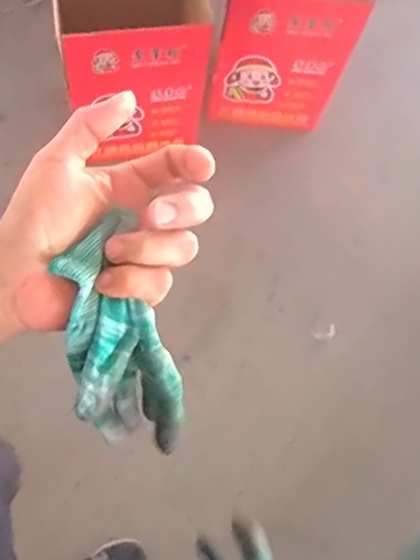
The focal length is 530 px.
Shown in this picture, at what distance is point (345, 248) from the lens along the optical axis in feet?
5.522

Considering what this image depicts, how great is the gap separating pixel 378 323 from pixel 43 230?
1.411 metres

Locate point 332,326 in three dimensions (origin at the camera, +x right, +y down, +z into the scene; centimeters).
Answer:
(34.5, 12.8, 153.9)

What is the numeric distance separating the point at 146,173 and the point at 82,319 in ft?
0.335

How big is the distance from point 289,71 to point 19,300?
55.96 inches

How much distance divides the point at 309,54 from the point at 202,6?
0.368m

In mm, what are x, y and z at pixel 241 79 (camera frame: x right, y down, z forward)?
(93, -599, 1556)

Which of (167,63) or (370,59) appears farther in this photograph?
(370,59)

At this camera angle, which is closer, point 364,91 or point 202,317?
point 202,317

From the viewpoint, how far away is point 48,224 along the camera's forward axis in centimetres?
29.3

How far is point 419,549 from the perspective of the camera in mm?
1390

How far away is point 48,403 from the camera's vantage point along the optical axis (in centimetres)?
136.5

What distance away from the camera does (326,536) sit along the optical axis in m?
1.316

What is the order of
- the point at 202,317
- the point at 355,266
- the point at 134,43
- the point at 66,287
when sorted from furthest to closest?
the point at 355,266
the point at 202,317
the point at 134,43
the point at 66,287

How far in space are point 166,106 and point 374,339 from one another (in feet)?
2.912

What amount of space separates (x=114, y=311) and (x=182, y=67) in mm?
1183

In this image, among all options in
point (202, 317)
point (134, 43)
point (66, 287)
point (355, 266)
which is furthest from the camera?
point (355, 266)

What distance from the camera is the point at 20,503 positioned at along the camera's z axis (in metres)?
1.288

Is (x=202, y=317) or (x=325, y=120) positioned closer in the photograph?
(x=202, y=317)

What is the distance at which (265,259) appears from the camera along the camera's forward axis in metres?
1.574

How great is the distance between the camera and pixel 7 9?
181.7 centimetres

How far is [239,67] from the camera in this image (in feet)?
4.977

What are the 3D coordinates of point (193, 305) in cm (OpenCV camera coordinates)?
(-4.8, 6.8, 148.2)
